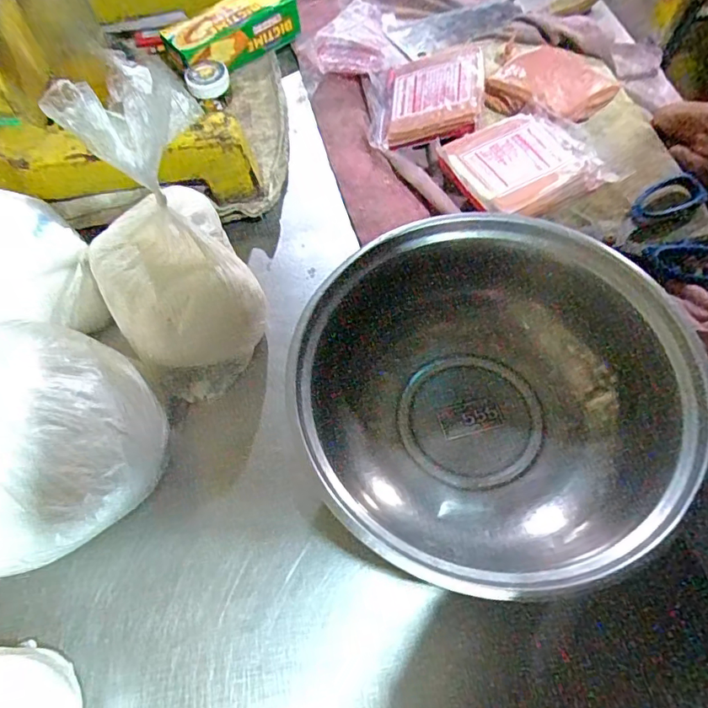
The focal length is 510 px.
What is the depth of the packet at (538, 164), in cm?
49.7
